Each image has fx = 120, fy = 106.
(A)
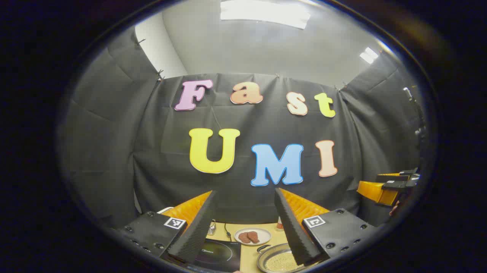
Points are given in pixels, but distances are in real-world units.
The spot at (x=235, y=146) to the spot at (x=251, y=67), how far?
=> 2.033 meters
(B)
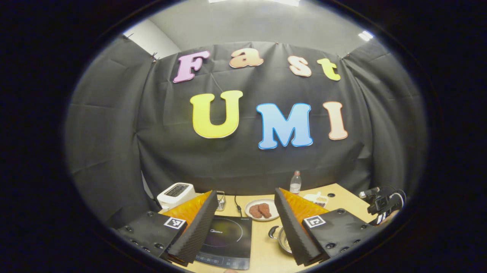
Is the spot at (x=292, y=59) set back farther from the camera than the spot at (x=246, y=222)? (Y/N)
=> Y
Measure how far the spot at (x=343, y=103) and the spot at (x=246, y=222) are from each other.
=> 1.094 meters
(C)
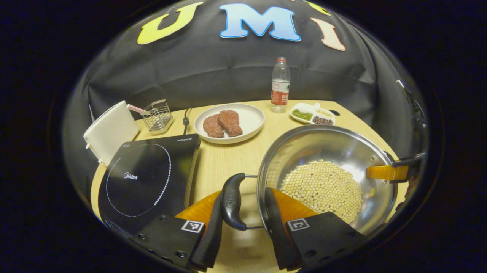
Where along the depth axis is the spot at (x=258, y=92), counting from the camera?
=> 0.508 meters
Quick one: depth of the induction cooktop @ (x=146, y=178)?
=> 0.152 meters
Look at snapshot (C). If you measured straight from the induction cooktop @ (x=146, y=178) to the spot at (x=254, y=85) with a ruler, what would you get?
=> 0.521 meters
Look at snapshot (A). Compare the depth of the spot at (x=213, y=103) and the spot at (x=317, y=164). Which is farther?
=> the spot at (x=213, y=103)
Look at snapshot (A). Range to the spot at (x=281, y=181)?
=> 0.723 meters
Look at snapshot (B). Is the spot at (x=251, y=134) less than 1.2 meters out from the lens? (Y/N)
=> Y
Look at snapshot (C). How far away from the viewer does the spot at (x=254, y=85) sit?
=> 0.483 meters
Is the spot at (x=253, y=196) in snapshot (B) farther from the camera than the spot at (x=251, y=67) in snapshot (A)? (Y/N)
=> N
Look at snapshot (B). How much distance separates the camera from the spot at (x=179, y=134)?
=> 0.747 meters
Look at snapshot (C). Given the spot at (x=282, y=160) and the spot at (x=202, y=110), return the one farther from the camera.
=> the spot at (x=202, y=110)
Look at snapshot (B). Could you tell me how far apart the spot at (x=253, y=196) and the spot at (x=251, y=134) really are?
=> 0.478 meters
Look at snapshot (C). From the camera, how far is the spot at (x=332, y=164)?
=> 0.205 meters
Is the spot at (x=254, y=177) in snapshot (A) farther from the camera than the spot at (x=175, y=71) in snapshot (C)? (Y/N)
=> Y
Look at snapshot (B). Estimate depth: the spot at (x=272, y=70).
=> 0.725 meters
